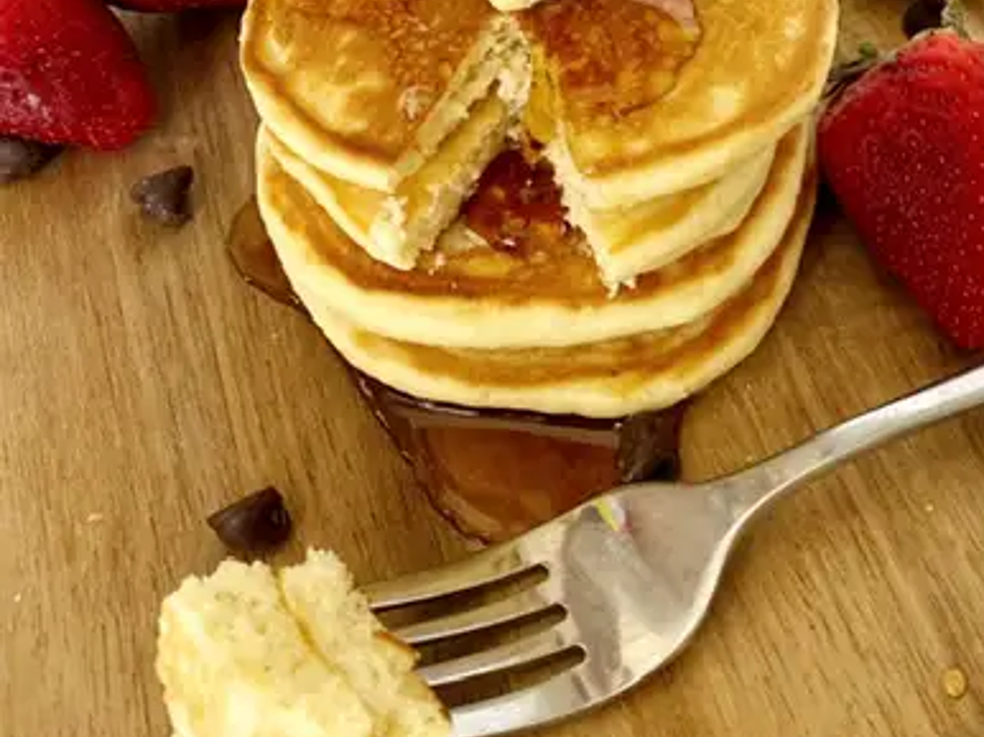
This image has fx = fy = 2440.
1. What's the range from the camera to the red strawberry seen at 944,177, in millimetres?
381 millimetres
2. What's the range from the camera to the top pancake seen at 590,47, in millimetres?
368 millimetres
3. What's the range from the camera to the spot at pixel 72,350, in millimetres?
381 millimetres
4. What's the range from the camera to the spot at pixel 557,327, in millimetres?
369 millimetres
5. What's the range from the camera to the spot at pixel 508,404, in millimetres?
374 millimetres
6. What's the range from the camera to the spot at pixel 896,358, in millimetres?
384 millimetres
